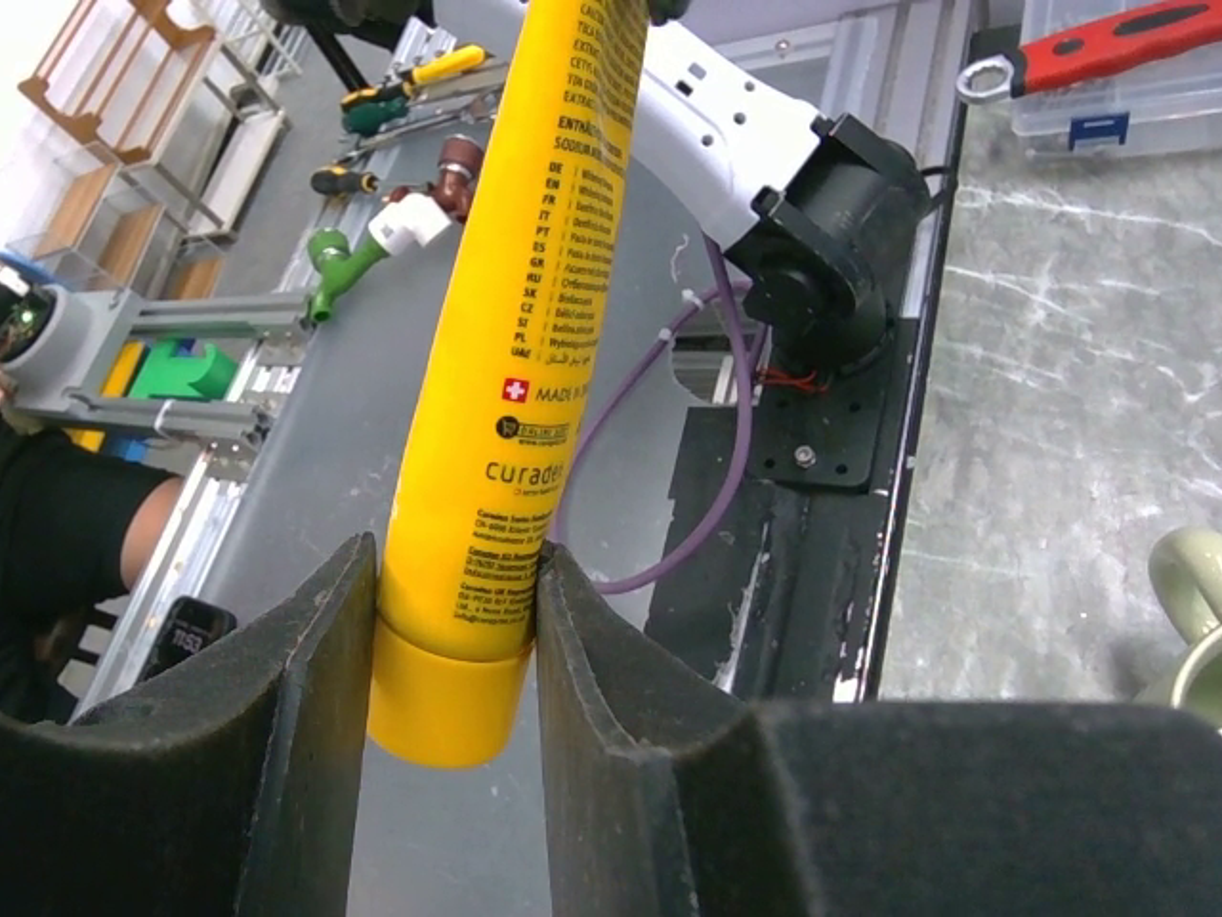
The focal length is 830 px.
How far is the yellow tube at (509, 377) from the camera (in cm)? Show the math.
Physical size ≈ 2.5 cm
Endpoints: (429, 360), (589, 395)
Size in pixels = √((589 − 429)² + (395 − 360)²) = 164 px
Distance from the camera = focal length × physical size ÷ size in pixels = 830 × 2.5 ÷ 164 = 12.7 cm
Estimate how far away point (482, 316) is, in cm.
12.0
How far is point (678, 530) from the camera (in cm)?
49.9
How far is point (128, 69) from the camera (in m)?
2.47
